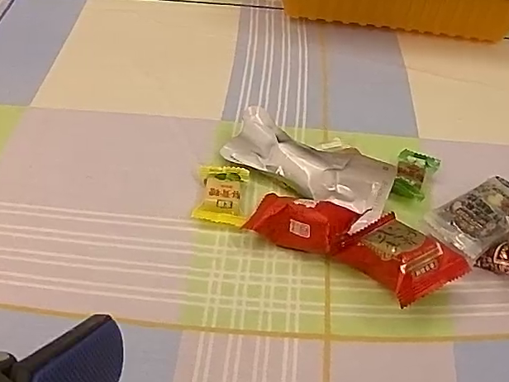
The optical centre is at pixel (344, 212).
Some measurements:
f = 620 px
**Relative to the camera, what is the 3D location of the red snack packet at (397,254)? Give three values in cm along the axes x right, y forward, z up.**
(3.9, 32.8, -4.5)

